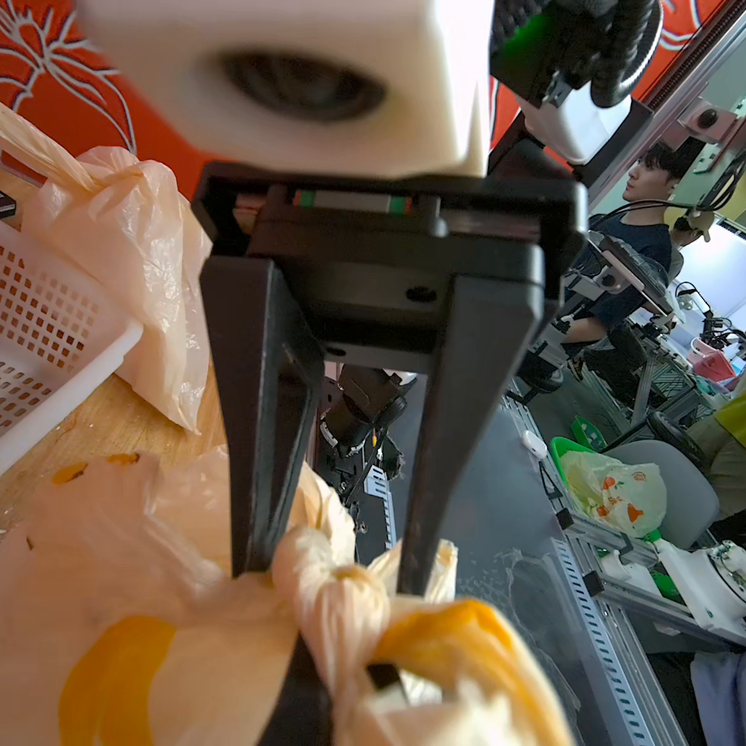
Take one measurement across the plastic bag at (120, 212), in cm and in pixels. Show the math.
Physical span: about 12.5 cm
Edges: (59, 253), (174, 176)
Apparent span = sqrt((174 - 59)^2 + (253 - 176)^2) = 138 px
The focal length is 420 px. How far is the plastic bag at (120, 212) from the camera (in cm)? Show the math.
Distance from the camera = focal length * physical span / apparent span = 420 * 12.5 / 138 = 38.0 cm
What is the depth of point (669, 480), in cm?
109.6
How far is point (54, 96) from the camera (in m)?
0.63
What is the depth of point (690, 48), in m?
0.59
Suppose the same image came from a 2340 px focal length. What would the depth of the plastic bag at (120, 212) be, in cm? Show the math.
Distance from the camera = focal length * physical span / apparent span = 2340 * 12.5 / 138 = 212.0 cm
